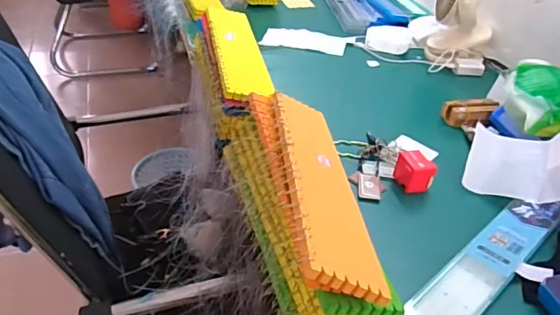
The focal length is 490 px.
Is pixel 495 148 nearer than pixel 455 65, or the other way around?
pixel 495 148

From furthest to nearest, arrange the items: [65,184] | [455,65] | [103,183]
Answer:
[103,183], [455,65], [65,184]

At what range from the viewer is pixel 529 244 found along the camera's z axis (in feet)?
2.023

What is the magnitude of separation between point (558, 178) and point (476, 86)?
0.417 m

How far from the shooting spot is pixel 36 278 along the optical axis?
1397 mm

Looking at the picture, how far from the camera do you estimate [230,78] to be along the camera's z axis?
2.421 feet

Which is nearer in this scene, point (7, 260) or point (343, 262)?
point (343, 262)

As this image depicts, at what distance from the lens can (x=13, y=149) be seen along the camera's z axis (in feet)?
1.903

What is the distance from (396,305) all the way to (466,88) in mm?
719

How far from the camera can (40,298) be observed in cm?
136.8

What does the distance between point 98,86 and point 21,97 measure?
2.169m

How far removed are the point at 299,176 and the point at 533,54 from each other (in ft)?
2.409

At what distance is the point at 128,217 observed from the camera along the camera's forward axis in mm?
1005

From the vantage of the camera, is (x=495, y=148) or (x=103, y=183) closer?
(x=495, y=148)

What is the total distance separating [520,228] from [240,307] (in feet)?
1.215

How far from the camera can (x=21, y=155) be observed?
58.7cm

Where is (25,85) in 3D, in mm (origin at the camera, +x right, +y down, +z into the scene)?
(-361, -102, 666)

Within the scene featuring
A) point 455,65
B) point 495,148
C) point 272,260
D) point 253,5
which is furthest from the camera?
point 253,5

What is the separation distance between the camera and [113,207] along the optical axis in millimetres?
988

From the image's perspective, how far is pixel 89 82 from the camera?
103.62 inches

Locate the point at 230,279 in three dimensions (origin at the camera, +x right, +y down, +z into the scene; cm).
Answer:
(-6.9, 16.3, 66.4)

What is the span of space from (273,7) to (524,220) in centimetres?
95.9

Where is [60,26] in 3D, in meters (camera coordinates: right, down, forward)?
(-1.231, -0.731, 2.635)
